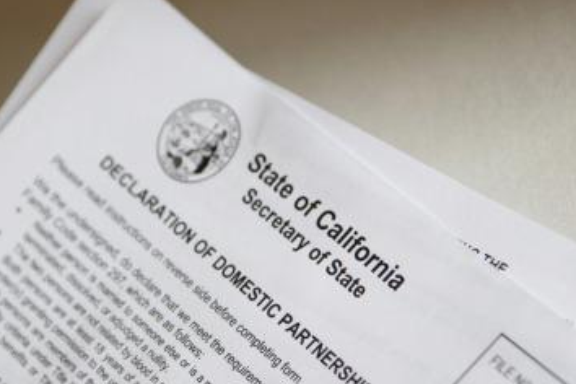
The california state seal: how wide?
2.0 cm.
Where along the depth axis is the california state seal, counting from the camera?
24.0 cm.
